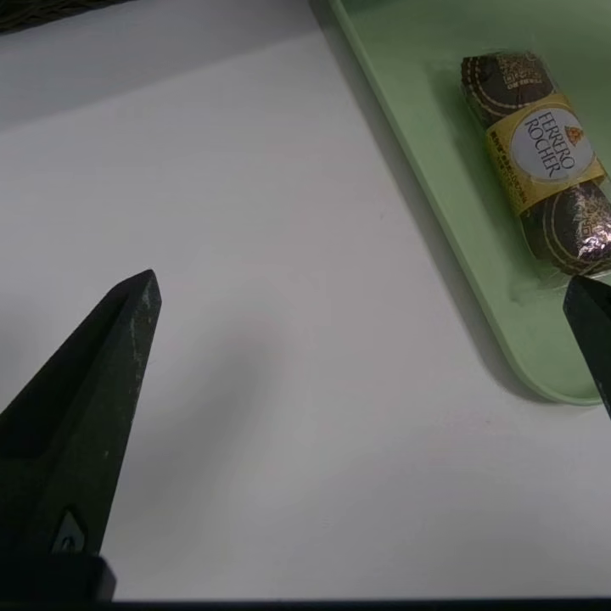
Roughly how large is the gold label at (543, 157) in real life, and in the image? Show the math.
Real size ≈ 4.1 cm
Edges: (522, 109), (559, 191)
Apparent size = √((559 - 522)² + (191 - 109)²) = 90 px
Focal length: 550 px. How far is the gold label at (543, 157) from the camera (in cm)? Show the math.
Distance = focal length × real size / apparent size = 550 × 4.1 / 90 = 25.1 cm
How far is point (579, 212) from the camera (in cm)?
23.5
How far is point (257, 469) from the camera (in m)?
0.228
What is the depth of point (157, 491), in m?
0.222
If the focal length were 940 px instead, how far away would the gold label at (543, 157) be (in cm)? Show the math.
Distance = focal length × real size / apparent size = 940 × 4.1 / 90 = 42.8 cm
